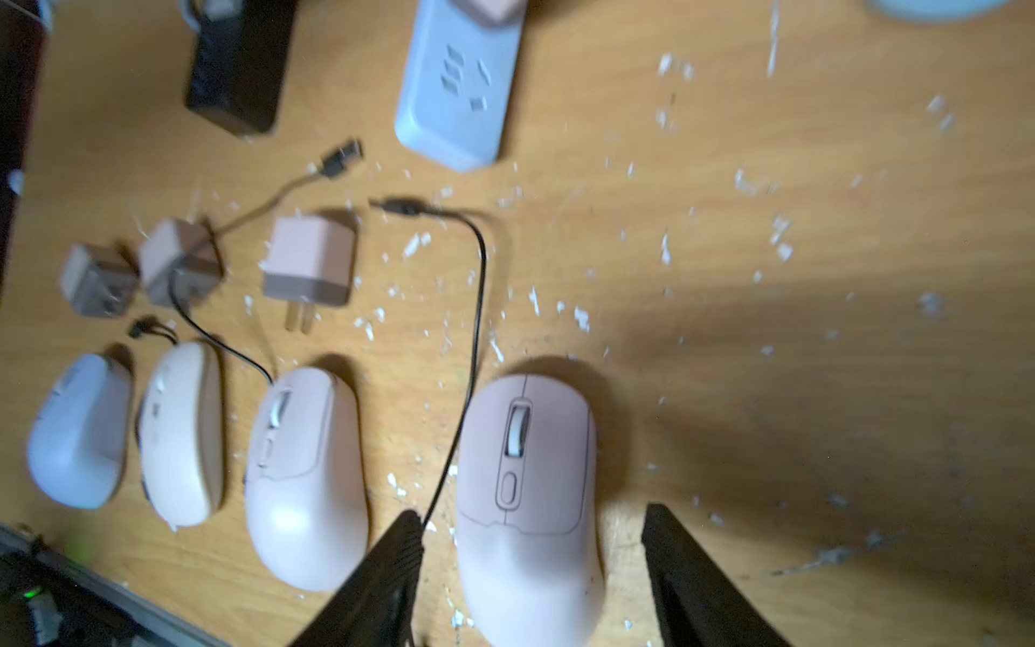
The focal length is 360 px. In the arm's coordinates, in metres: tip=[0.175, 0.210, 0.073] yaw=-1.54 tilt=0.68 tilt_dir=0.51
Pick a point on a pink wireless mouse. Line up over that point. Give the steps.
Pink wireless mouse: pixel (527, 476)
Where the gripper would land: (562, 485)
Error right in the image ~ -0.013 m
Error up in the image ~ 0.002 m
Image right, in the arm's axes = (cos(yaw), sin(yaw)) = (cos(-1.54), sin(-1.54)) = (0.031, -1.000)
Image up, in the arm's axes = (-sin(yaw), cos(yaw)) = (1.000, 0.031)
Move = error right * image right + error up * image up = -0.013 * (0.031, -1.000) + 0.002 * (1.000, 0.031) = (0.002, 0.013) m
Target = tip + move = (0.175, 0.210) + (0.002, 0.013) = (0.177, 0.223) m
Distance to move = sqrt(0.002**2 + 0.013**2) = 0.013 m
Lined up to begin with (within 0.02 m)? 0.013 < 0.02, so yes
